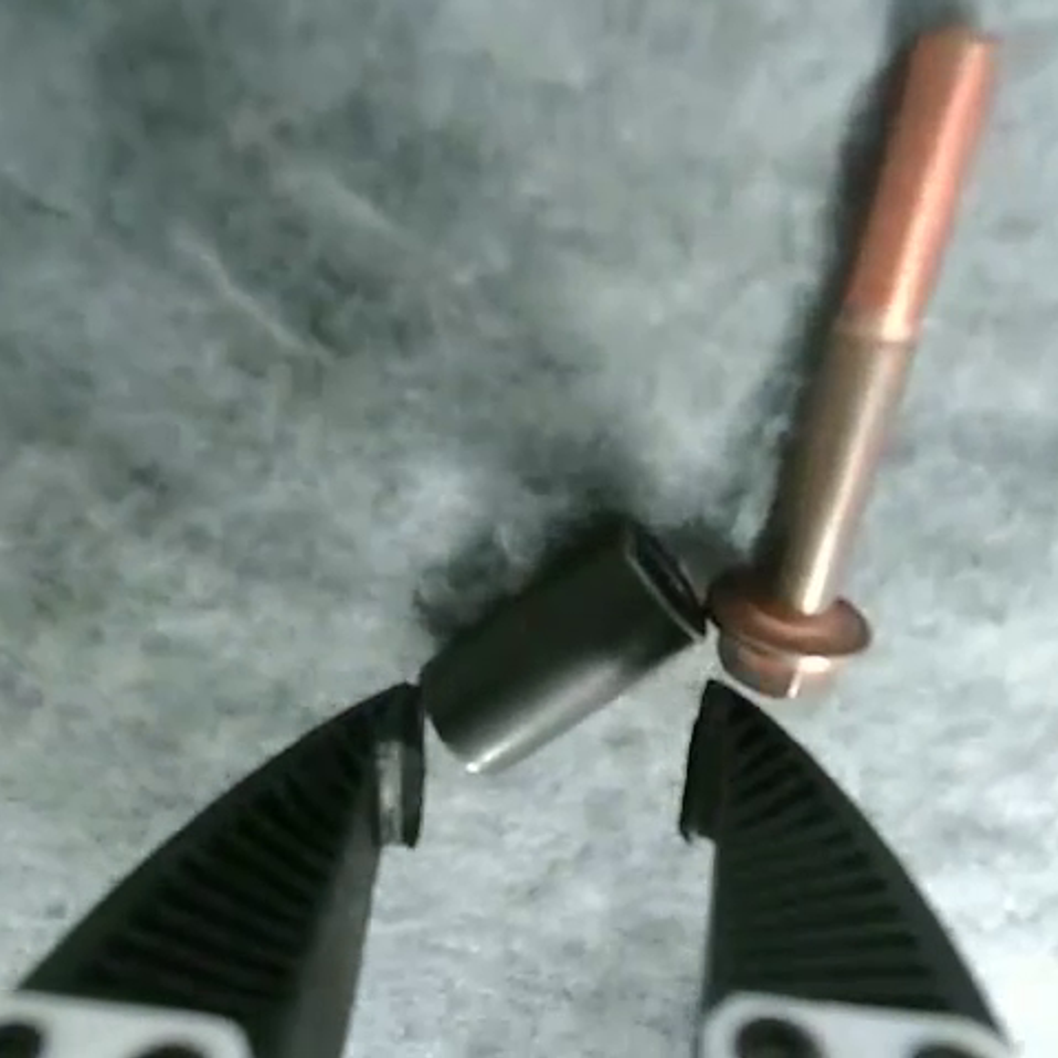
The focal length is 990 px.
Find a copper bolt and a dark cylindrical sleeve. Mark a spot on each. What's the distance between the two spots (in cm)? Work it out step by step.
Copper bolt: at (858, 376), depth ≈ 11.0 cm
Dark cylindrical sleeve: at (559, 641), depth ≈ 12.3 cm
Difference in the image plane ≈ 4.4 cm
Depth difference = 12.3 - 11.0 = 1.3 cm
Straight-line distance = √(difference in the image plane² + depth difference²) = √(4.4² + 1.3²) = 4.6 cm
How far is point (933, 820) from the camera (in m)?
0.16
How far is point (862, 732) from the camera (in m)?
0.15
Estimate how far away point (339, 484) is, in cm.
12.1
